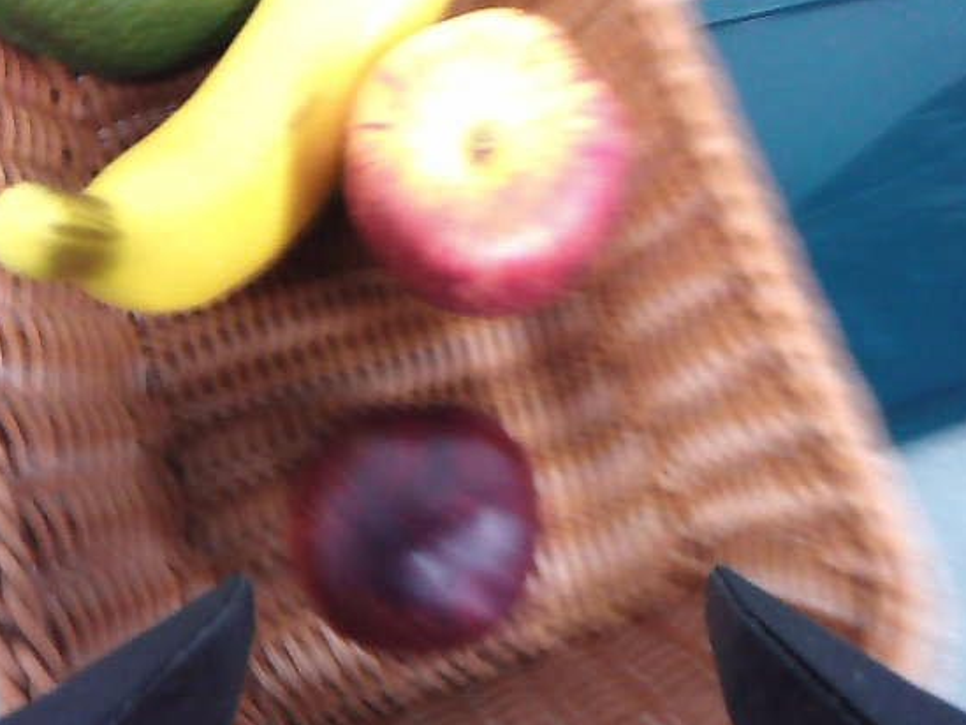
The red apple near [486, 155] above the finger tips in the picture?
Yep.
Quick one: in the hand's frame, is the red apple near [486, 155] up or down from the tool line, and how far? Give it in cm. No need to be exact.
Shift 6 cm up.
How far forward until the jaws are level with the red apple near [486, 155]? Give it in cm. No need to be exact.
About 8 cm along the axis.
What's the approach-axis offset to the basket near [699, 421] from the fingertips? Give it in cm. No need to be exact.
Estimated 10 cm.
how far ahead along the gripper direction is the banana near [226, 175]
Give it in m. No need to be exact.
0.09 m ahead.
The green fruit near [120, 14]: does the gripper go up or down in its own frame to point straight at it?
Shift up.
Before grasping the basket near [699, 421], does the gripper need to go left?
nope
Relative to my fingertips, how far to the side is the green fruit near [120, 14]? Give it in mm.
Probably 93 mm left.
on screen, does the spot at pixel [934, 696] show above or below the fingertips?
The spot at pixel [934, 696] appears below the fingertips in the 2D image.
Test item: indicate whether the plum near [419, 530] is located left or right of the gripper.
Easy: left.
